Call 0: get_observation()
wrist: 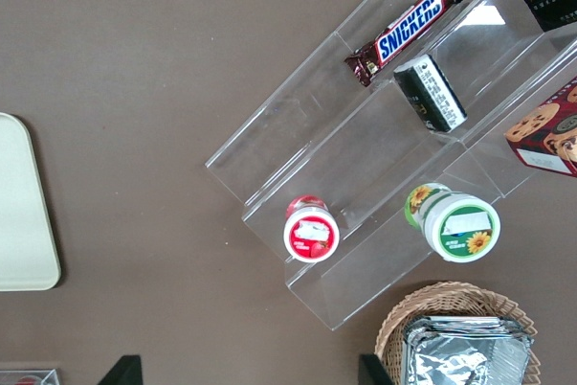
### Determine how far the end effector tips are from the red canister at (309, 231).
21.8 centimetres.

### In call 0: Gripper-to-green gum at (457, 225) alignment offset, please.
15.4 centimetres right / 3.9 centimetres up.

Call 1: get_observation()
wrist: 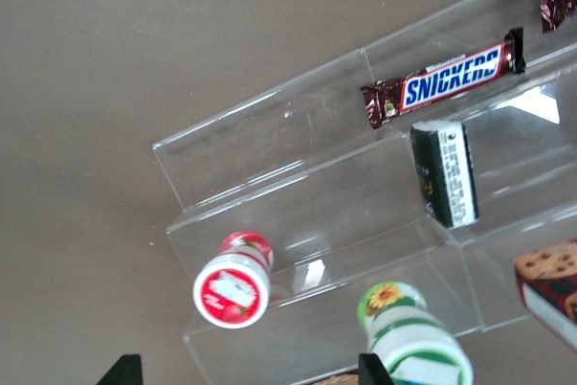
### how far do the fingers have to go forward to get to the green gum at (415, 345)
4.5 centimetres.

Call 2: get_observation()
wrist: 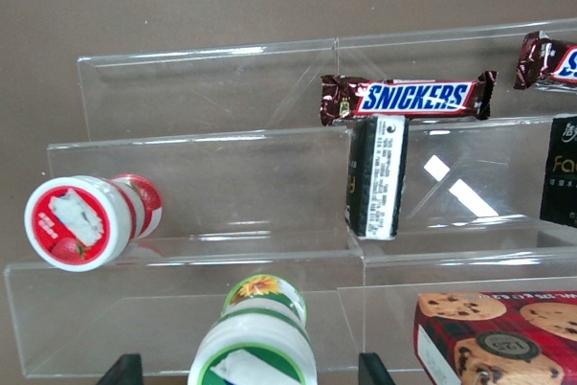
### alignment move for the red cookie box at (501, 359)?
10.5 centimetres right / 0.1 centimetres down.

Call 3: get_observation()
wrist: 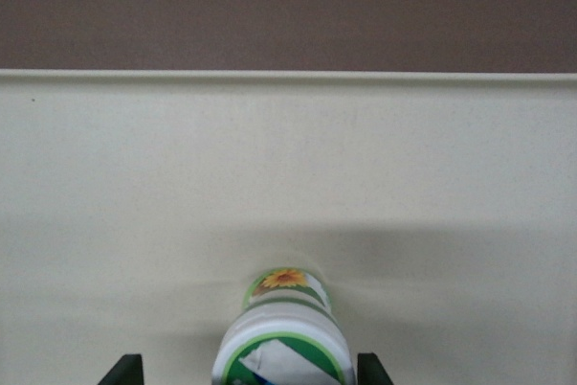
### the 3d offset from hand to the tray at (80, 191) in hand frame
10.6 centimetres left / 6.8 centimetres up / 6.9 centimetres forward.

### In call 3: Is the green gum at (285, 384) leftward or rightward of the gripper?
Right.

